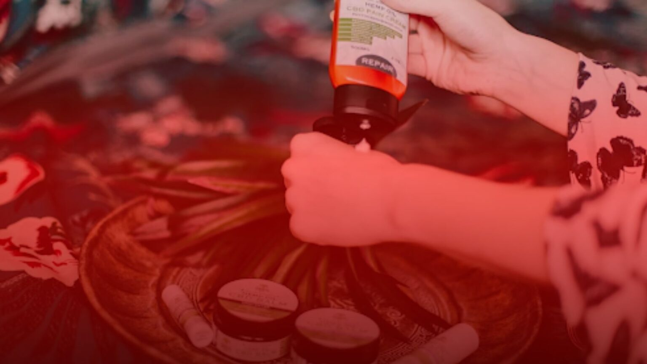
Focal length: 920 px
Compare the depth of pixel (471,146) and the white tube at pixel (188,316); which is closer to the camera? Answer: the white tube at pixel (188,316)
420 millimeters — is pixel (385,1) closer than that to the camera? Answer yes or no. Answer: no
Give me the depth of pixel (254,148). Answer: 971 millimeters
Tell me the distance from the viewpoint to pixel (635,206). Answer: 620 millimeters
